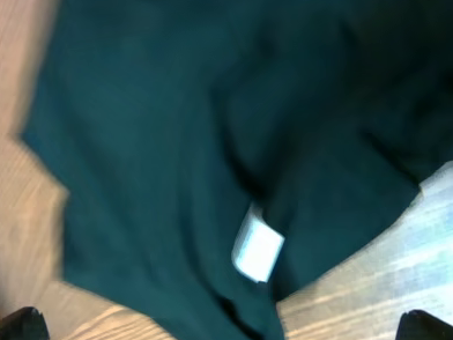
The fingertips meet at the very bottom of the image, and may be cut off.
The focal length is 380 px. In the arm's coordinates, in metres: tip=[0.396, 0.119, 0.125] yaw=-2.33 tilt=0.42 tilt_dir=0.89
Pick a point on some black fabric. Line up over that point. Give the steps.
Black fabric: pixel (287, 96)
Going straight down, the gripper lands at: (318, 163)
Gap right in the image ~ -0.021 m
Gap up in the image ~ 0.031 m
Image right, in the arm's axes = (cos(yaw), sin(yaw)) = (cos(-2.33), sin(-2.33)) = (-0.688, -0.725)
Image up, in the arm's axes = (-sin(yaw), cos(yaw)) = (0.725, -0.688)
Move = gap right * image right + gap up * image up = -0.021 * (-0.688, -0.725) + 0.031 * (0.725, -0.688) = (0.037, -0.006) m
New position = tip + move = (0.396, 0.119) + (0.037, -0.006) = (0.433, 0.113) m
Distance to move = sqrt(0.037**2 + (-0.006)**2) = 0.037 m
Lined up already (within 0.02 m)? 0.037 >= 0.02, so no
